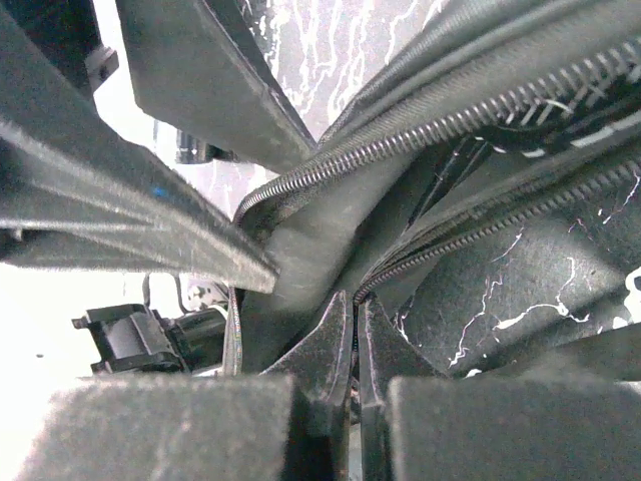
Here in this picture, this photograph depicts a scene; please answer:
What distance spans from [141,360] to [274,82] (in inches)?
11.85

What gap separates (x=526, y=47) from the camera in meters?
0.073

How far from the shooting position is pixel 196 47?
0.135 meters

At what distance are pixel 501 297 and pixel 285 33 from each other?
252 millimetres

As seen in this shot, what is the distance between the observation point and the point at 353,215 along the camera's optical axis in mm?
131

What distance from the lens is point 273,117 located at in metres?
0.148

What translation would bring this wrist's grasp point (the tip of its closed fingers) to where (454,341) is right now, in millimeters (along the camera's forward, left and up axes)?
(116, -71, -42)

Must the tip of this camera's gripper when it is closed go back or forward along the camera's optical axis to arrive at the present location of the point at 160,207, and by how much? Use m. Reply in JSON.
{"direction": "back", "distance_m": 0.037}

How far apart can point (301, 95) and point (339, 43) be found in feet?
0.171

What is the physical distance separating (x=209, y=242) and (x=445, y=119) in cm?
7.1

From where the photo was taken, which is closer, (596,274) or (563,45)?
(563,45)

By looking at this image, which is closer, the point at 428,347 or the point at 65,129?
the point at 65,129

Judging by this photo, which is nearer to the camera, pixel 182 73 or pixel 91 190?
pixel 91 190

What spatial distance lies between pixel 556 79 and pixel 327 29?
0.877ft

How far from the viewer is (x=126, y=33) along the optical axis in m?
0.140

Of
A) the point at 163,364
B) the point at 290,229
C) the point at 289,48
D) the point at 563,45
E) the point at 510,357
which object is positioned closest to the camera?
the point at 563,45

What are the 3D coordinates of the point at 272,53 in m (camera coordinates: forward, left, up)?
(0.355, 0.037, 0.151)

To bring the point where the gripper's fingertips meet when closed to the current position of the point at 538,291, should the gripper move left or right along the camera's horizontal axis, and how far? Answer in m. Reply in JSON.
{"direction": "right", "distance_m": 0.102}

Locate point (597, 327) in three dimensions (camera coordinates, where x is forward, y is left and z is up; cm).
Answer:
(19.8, -13.6, -4.2)

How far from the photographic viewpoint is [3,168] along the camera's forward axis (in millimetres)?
115

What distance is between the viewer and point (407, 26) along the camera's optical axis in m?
0.255

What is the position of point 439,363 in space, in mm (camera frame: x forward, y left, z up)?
(275, -78, -80)

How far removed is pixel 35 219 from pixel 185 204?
0.123ft

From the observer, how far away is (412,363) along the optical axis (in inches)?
3.26

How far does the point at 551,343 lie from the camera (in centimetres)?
21.7

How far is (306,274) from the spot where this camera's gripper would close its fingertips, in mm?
20

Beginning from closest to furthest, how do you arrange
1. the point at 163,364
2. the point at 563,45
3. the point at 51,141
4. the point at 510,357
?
the point at 563,45
the point at 51,141
the point at 510,357
the point at 163,364
